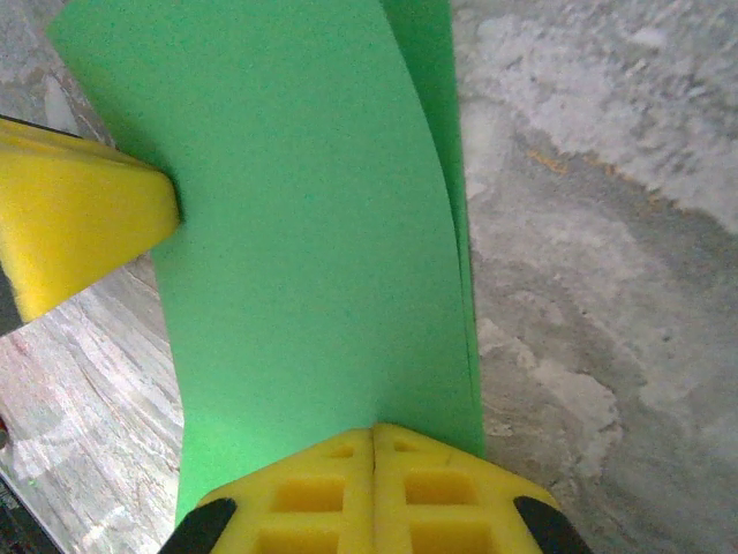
the point at column 217, row 161 rearward offset from the point at column 430, row 511 - 4.0 centimeters
deeper object, the point at column 264, row 16 vs the point at column 175, row 152 - the point at column 175, row 152
the point at column 74, row 171 z distance from camera - 9.2 centimeters
the point at column 497, row 413 observed depth - 7.6 centimeters
the point at column 430, row 511 distance from the point at column 264, row 16 - 8.5 centimeters
viewer distance to the point at column 560, row 387 - 6.8 centimeters
the point at column 175, row 152 distance from the point at column 497, row 413 - 9.3 centimeters
